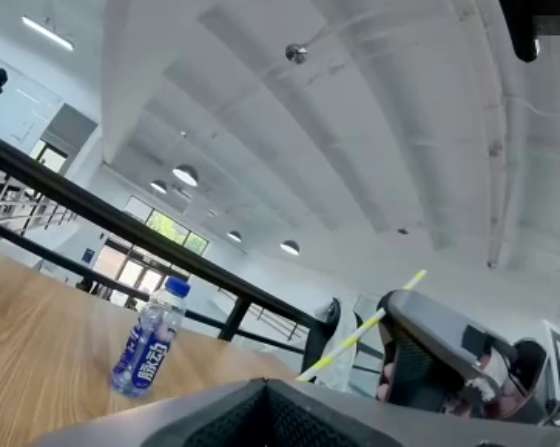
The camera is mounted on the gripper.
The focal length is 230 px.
Which is at less depth: the spot at pixel column 130, row 267 or the bottle? Reply in plain English. the bottle
How distant is the spot at pixel column 263, row 185 from the spot at pixel column 198, row 114? Round it. Reply in plain English. That's roughly 241cm.
need distance the spot at pixel column 283, row 117 to the spot at pixel column 409, row 170
Round it. Reply in plain English. I'd say 227cm.
